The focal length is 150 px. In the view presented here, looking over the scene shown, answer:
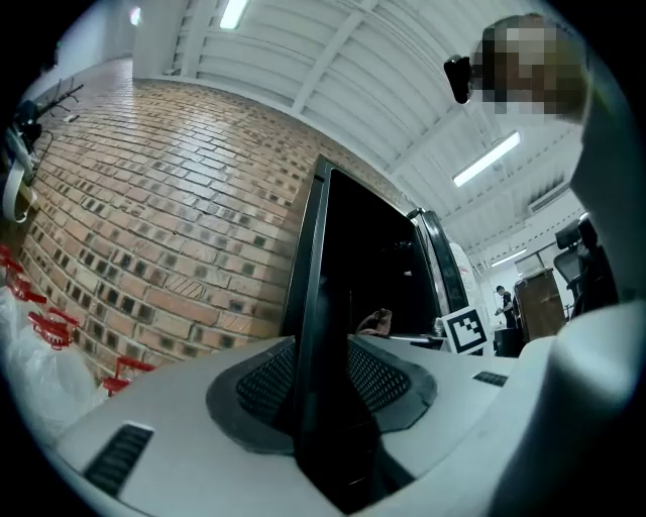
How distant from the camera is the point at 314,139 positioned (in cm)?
111.1

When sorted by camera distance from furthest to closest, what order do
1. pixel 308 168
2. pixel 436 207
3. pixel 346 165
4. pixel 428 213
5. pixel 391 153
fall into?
1. pixel 436 207
2. pixel 391 153
3. pixel 346 165
4. pixel 308 168
5. pixel 428 213

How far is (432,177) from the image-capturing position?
1.877 m

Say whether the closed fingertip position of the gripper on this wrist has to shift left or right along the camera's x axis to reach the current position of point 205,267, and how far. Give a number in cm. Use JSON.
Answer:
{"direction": "left", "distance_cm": 37.7}

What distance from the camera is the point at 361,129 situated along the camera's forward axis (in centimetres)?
151.2

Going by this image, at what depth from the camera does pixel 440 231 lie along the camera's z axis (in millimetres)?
368

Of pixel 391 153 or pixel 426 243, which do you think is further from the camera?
pixel 391 153

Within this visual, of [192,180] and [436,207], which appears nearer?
[192,180]

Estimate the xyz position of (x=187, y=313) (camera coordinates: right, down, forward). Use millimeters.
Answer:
(-386, 162, 328)

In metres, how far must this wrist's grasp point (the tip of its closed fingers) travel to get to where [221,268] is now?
0.461

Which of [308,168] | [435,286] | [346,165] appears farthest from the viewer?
[346,165]

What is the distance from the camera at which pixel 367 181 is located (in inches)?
50.38

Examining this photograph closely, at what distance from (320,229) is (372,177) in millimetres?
1509

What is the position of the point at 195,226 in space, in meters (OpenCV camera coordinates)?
(-0.440, -0.101, 0.425)

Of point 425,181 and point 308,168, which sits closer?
point 308,168

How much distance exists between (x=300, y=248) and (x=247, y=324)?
37.2 cm

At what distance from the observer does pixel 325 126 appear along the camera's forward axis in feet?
4.960

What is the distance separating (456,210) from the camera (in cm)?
231.7

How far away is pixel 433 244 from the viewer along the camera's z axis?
0.367m

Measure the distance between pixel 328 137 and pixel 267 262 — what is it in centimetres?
144.2

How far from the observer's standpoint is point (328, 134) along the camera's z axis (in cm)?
132.6

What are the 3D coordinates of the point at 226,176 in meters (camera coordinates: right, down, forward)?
(-0.430, -0.352, 0.558)

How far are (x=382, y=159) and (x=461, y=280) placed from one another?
211.2 cm

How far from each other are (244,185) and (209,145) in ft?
1.135

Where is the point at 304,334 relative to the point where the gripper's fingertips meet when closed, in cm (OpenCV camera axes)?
(-2.8, 2.5, 3.0)

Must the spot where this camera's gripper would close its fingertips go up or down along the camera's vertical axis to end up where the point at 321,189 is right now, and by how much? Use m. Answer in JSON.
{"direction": "up", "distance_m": 0.168}

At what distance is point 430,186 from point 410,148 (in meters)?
0.758
